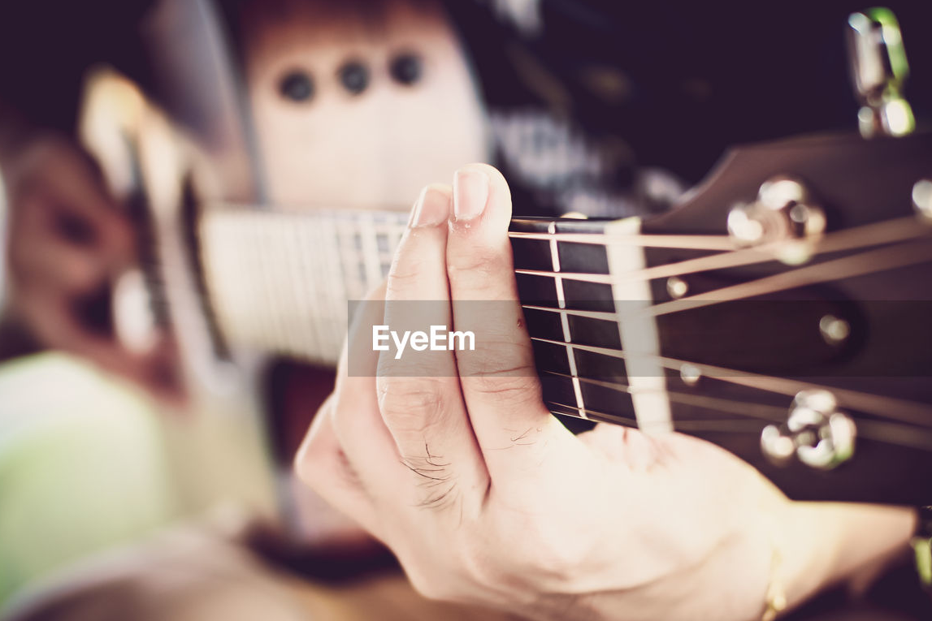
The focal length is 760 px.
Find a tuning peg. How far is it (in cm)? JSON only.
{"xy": [879, 73], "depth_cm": 15.4}
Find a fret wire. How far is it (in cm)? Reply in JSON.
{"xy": [566, 322], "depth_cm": 17.7}
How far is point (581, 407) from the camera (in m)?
0.183
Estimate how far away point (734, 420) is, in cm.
16.6
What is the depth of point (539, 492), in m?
0.194
